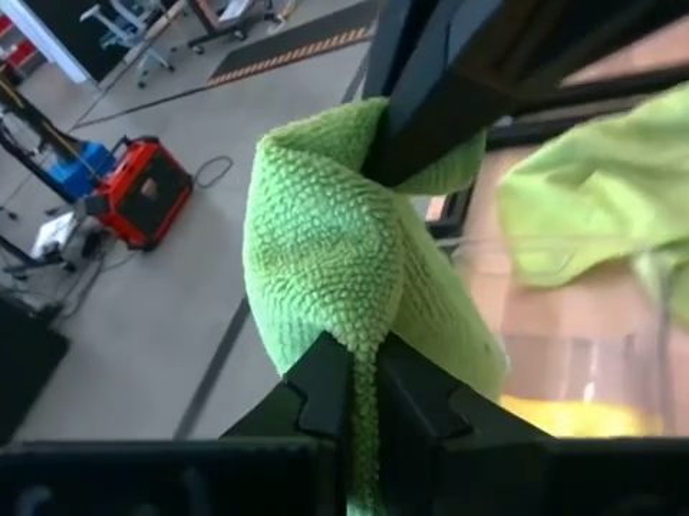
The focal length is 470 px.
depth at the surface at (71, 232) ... 9ft
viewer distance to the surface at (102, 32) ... 14ft
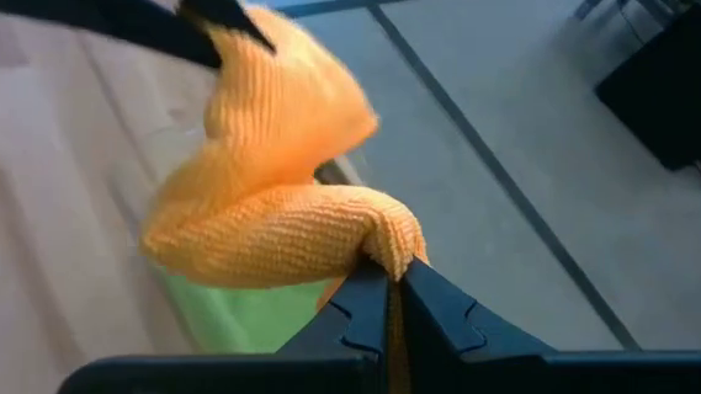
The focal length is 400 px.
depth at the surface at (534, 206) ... 5ft
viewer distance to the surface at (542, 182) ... 6ft
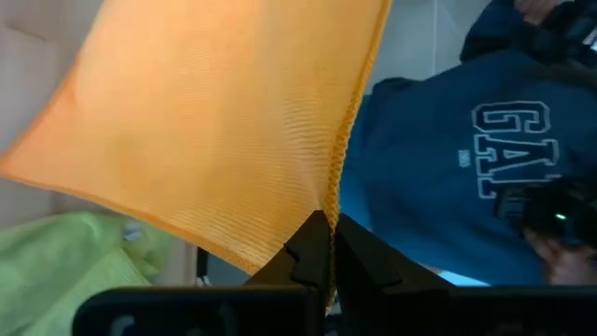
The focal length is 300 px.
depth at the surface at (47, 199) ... 1ft
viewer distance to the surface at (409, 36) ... 9ft
